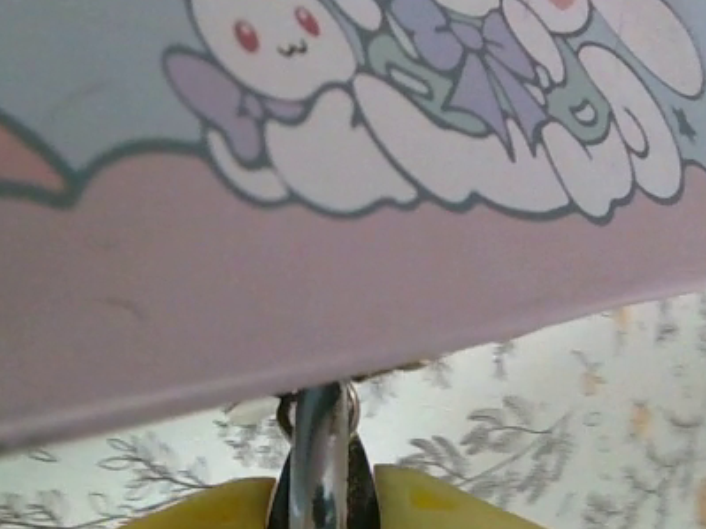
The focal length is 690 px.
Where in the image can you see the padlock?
(317,513)

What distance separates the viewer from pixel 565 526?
22.8 cm

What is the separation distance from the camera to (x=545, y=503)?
222 millimetres

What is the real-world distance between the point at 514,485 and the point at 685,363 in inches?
5.61

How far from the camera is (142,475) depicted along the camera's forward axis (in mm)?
130

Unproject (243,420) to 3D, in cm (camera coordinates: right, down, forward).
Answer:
(-2.4, 3.3, 14.7)

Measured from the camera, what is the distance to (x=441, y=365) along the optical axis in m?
0.196

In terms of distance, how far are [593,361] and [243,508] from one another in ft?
0.662

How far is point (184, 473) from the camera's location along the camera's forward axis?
0.136m

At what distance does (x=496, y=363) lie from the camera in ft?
0.703

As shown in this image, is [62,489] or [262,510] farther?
[62,489]

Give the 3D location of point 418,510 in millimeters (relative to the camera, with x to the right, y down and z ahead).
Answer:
(7, 28, 79)

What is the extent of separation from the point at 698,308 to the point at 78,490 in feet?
0.975

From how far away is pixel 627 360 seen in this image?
0.899 ft

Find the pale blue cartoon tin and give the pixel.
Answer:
[269,62]

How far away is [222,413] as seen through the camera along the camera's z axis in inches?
5.67

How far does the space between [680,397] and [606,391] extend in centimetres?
6.5
